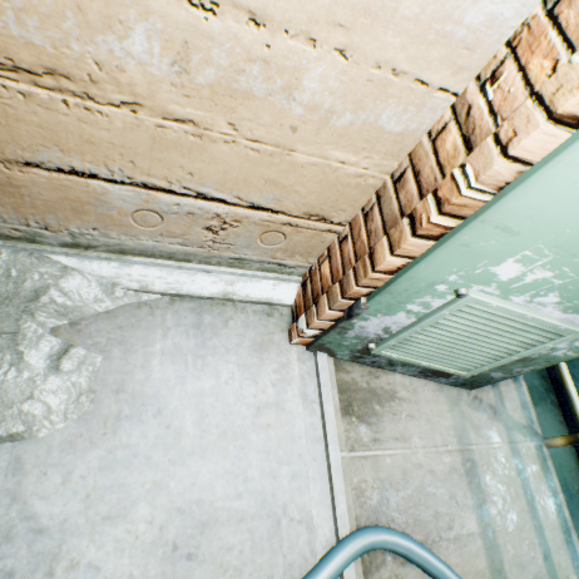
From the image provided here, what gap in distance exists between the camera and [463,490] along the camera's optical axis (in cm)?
206

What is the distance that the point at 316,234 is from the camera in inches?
68.2

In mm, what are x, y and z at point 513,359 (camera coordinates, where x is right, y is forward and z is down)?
(1032, 1859, 324)

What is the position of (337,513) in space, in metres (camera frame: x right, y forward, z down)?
(0.21, 1.72, 0.98)

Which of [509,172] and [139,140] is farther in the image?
[139,140]

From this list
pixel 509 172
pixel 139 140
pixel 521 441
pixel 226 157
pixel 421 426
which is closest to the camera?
pixel 509 172

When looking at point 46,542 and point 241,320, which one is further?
point 241,320

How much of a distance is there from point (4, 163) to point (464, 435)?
2418 mm

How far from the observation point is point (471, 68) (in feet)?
3.61

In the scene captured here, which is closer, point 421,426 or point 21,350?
point 21,350

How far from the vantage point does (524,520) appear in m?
2.12

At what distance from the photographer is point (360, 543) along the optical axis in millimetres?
1656

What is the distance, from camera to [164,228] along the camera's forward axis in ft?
5.24

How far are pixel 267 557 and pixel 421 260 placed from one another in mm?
1305

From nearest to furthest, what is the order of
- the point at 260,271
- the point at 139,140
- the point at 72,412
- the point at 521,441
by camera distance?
the point at 139,140 → the point at 72,412 → the point at 260,271 → the point at 521,441

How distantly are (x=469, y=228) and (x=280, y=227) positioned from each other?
746 mm

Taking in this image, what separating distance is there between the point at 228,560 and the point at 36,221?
1.48m

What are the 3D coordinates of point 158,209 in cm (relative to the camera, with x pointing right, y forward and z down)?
(-49, 149, -29)

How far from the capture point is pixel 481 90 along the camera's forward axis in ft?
3.60

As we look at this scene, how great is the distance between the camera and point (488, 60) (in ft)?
3.56

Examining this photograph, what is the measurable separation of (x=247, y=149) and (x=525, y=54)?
0.76m

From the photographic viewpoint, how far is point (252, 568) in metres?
1.53

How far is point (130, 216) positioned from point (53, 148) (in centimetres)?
36
